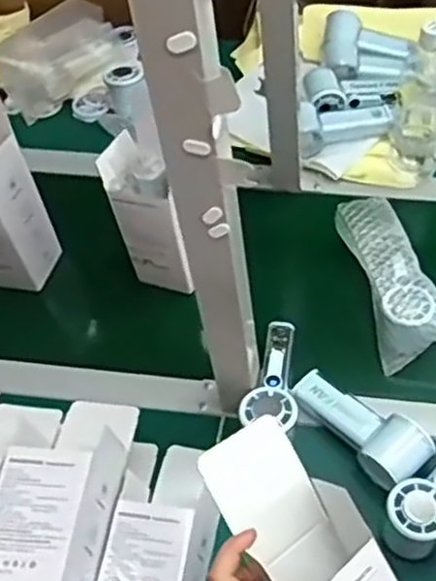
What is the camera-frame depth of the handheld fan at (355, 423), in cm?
73.9
